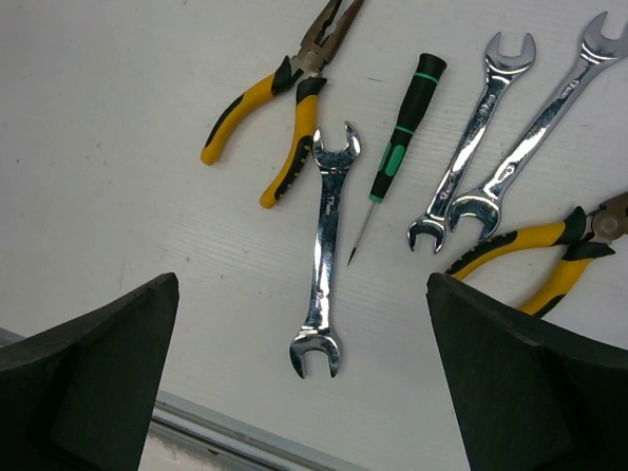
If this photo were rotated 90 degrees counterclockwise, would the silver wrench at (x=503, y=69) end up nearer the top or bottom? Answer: top
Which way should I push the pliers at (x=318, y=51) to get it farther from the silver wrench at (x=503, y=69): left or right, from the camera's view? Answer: left
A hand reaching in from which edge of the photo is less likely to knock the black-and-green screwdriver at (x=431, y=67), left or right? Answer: left
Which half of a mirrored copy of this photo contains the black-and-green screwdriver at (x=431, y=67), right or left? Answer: left
